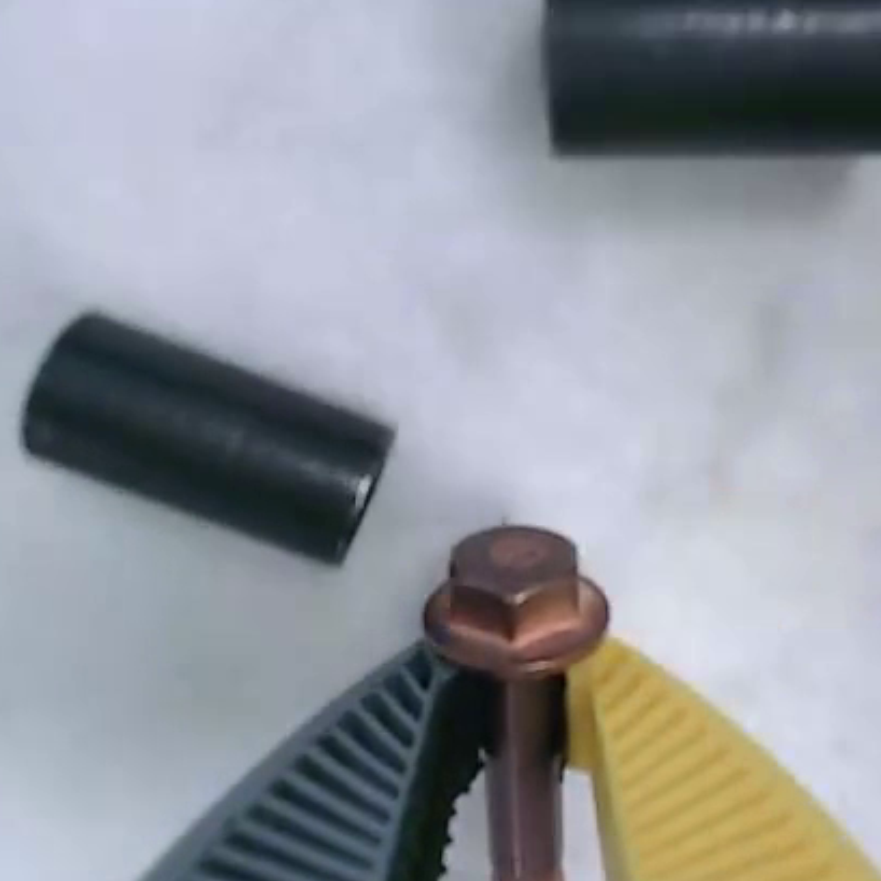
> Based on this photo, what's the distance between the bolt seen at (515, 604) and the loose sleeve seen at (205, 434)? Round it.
Estimated: 4 centimeters.
